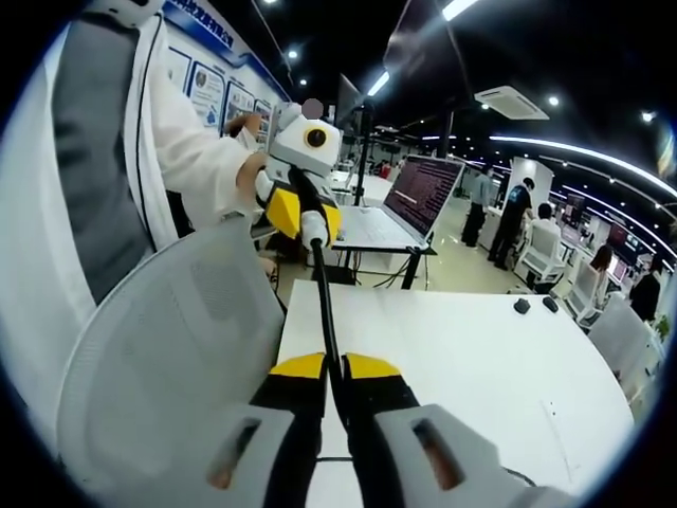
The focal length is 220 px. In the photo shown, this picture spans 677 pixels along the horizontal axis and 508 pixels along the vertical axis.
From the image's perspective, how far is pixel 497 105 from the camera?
7.129 feet

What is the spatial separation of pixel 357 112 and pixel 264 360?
5.099 feet

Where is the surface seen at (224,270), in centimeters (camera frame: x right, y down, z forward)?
(-18.0, 2.2, 31.8)

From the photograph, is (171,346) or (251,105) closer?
(171,346)

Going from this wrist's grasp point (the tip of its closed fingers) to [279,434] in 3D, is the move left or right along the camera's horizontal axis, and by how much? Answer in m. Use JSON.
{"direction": "left", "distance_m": 0.021}

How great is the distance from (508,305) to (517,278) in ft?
9.743

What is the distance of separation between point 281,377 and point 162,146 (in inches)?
15.15

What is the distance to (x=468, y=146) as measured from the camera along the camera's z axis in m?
4.457

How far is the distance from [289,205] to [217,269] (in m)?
0.206

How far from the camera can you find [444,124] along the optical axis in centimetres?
52.7

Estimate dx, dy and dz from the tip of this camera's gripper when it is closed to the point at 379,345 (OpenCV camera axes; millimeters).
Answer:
(78, 123, 305)

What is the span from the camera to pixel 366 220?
2.248 ft

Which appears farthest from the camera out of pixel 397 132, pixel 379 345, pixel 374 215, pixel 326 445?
pixel 397 132

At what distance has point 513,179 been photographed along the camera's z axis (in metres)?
4.194

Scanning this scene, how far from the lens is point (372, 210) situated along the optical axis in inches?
31.79

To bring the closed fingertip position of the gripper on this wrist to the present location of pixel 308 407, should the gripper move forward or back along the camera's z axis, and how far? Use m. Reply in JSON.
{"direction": "back", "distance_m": 0.063}

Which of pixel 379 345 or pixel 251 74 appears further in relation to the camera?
pixel 251 74

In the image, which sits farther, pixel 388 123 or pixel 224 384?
pixel 388 123

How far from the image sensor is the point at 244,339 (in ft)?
1.068

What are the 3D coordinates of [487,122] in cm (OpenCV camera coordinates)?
(325.6, -295.4, 345.5)

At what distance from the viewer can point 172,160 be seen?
0.259 meters

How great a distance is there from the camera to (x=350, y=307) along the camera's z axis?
1.749 feet

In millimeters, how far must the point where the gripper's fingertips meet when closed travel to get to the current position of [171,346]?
213

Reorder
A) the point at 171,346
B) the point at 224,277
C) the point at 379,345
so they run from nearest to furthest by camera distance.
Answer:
the point at 171,346
the point at 224,277
the point at 379,345

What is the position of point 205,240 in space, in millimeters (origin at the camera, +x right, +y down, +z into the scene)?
(-196, -23, 285)

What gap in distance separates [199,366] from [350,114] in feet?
4.924

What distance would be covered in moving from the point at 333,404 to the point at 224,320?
0.700ft
